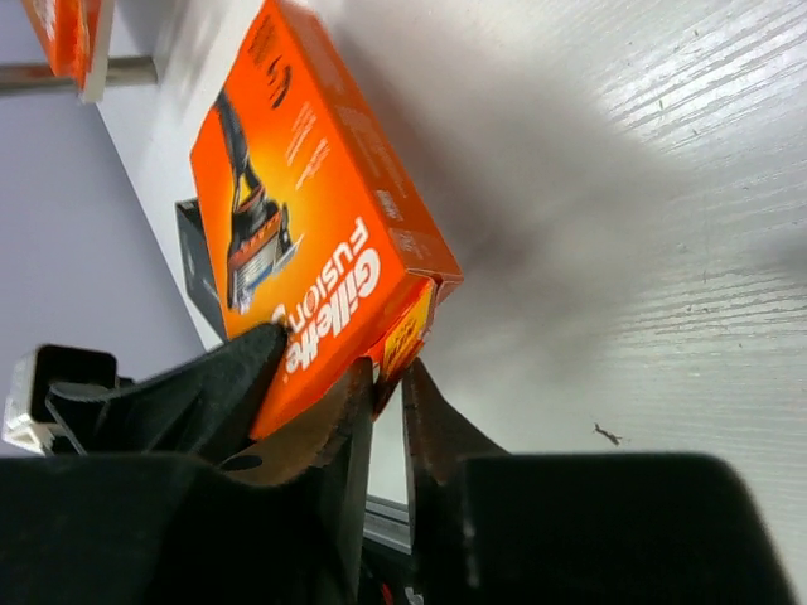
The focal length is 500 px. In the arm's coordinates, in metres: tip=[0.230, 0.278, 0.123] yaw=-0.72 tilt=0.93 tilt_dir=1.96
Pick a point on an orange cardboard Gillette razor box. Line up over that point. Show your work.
Orange cardboard Gillette razor box: pixel (325, 246)
Spot straight below the gripper: (580, 275)
Error right in the image ≈ -0.037 m
Error up in the image ≈ 0.026 m
Image right, in the arm's axes = (cos(yaw), sin(yaw)) = (cos(-0.72), sin(-0.72)) = (0.752, -0.659)
Image up, in the arm's axes = (-sin(yaw), cos(yaw)) = (0.659, 0.752)
Move = error right × image right + error up × image up = -0.037 × (0.752, -0.659) + 0.026 × (0.659, 0.752) = (-0.011, 0.044) m
Target = tip + move = (0.230, 0.278) + (-0.011, 0.044) = (0.219, 0.322) m
Length of the move = √((-0.011)² + 0.044²) = 0.045 m
Lined up before the move (within 0.02 m)? 0.045 ≥ 0.02, so no
